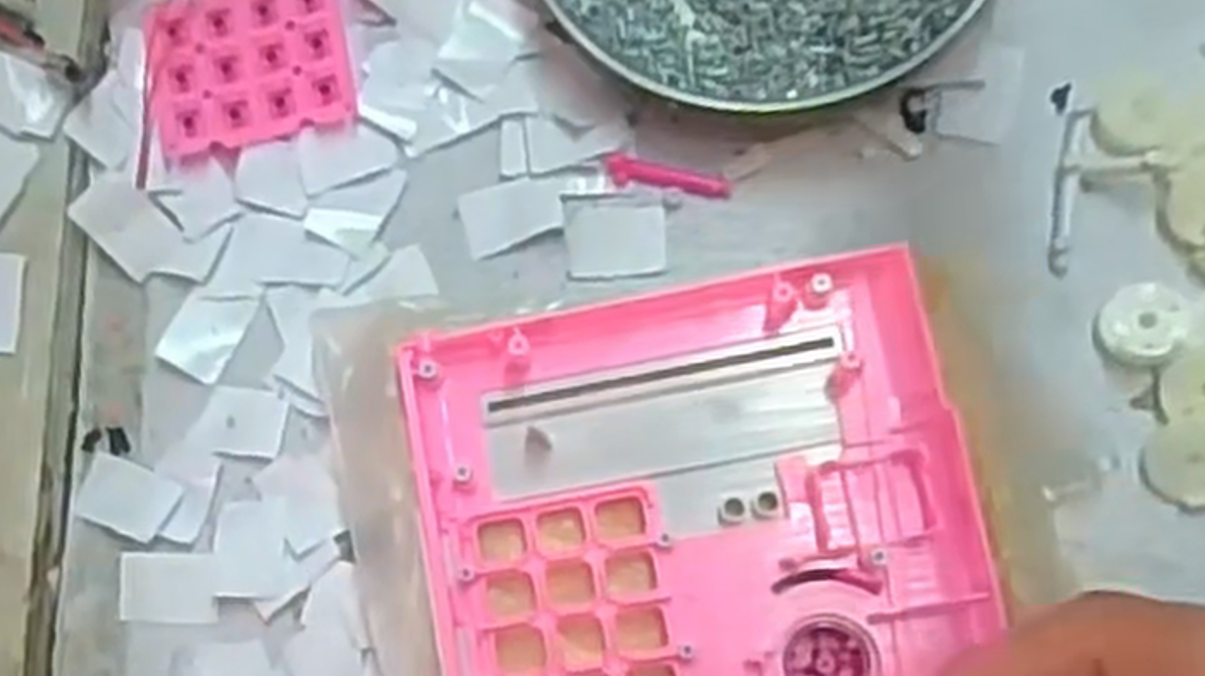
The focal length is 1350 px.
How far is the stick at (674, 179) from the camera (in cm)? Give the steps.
Endpoints: (603, 166), (730, 185)
Actual span ≈ 3.7 cm
Span in pixels = sqrt((730 - 603)^2 + (185 - 166)^2) = 128 px
Distance from the camera = focal length * actual span / span in pixels = 1350 * 3.7 / 128 = 39.0 cm
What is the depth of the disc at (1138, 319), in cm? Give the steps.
Endpoints: (1094, 324), (1193, 324)
Actual span ≈ 2.6 cm
Span in pixels = 1193 - 1094 = 99 px
Distance from the camera = focal length * actual span / span in pixels = 1350 * 2.6 / 99 = 35.5 cm
